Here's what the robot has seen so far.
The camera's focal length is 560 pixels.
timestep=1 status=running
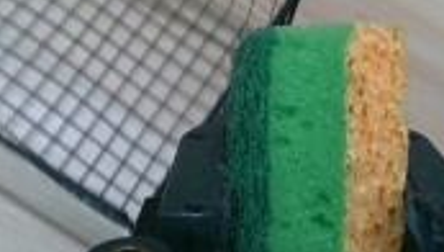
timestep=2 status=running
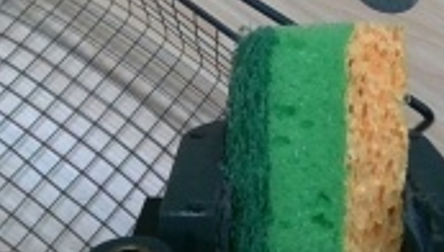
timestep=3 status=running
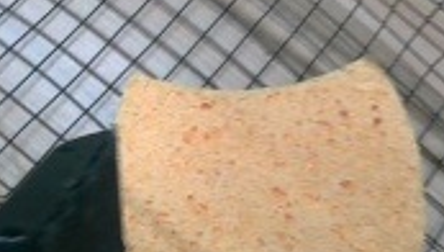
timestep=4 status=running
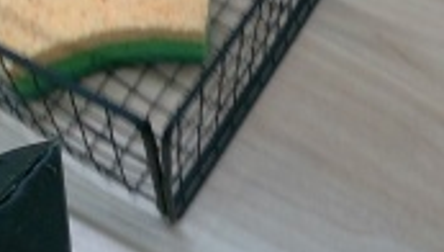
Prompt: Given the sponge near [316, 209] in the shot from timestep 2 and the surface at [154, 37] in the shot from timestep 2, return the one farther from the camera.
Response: The surface at [154, 37] in the shot from timestep 2.

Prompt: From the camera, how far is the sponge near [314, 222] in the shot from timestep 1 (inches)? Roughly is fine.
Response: 3 inches.

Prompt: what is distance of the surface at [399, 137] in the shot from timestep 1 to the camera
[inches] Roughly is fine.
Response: 3 inches.

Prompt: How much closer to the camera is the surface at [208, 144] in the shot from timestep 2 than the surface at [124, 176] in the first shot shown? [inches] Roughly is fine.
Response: 8 inches.

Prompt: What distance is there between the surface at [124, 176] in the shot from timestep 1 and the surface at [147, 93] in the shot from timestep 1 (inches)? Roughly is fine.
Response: 2 inches.

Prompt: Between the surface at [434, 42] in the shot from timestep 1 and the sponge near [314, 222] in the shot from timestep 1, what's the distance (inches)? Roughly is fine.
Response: 12 inches.

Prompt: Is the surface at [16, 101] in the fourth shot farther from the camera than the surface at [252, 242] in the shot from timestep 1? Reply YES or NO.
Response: YES.

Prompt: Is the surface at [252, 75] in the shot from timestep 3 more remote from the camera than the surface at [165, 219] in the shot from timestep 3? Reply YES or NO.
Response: YES.

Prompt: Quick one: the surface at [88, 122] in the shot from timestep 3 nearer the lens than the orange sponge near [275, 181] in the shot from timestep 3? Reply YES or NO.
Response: NO.

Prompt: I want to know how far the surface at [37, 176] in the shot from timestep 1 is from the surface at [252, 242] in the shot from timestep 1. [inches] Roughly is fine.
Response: 9 inches.

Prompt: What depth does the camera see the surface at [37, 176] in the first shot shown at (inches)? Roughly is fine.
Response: 12 inches.

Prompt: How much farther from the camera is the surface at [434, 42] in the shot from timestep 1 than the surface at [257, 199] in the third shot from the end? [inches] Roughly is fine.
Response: 10 inches.

